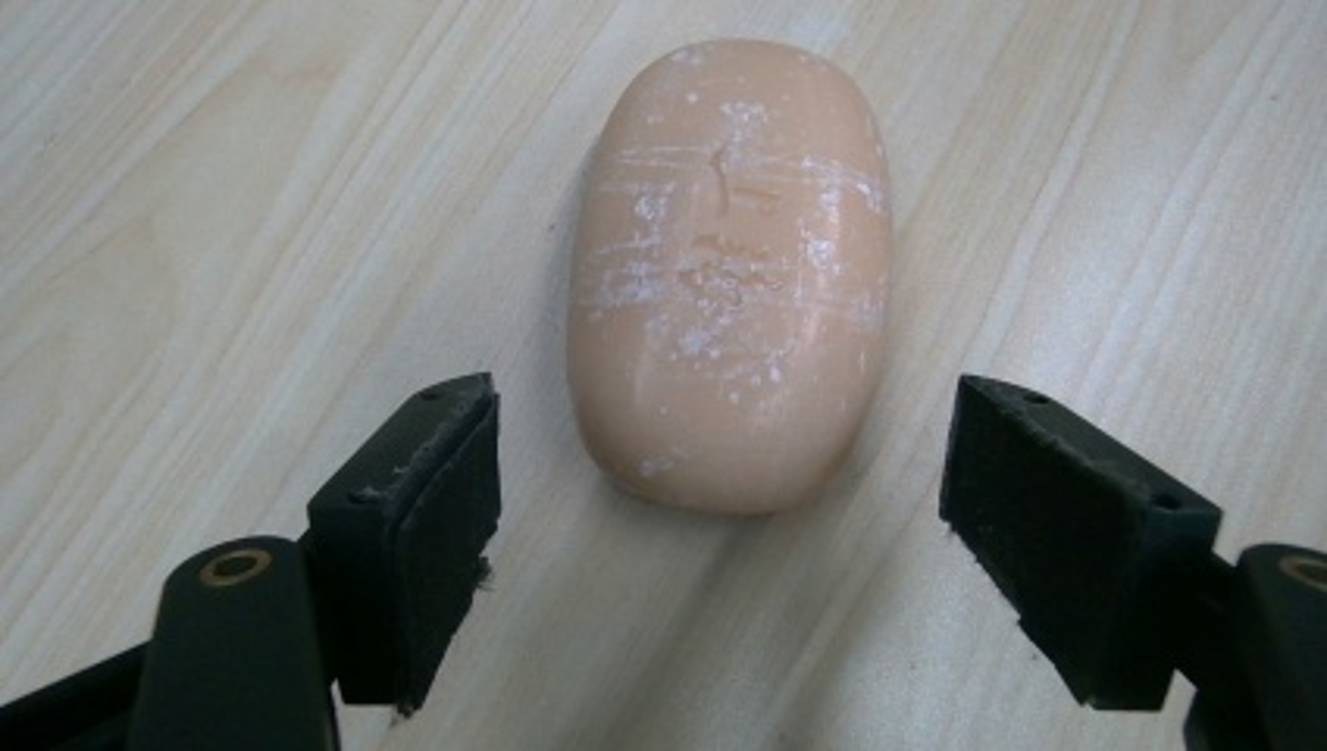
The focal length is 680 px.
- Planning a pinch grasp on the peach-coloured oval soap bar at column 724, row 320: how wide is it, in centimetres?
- Around 5.4 centimetres
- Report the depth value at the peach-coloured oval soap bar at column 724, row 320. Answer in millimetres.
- Around 112 millimetres
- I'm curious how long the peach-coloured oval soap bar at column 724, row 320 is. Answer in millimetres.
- Around 87 millimetres
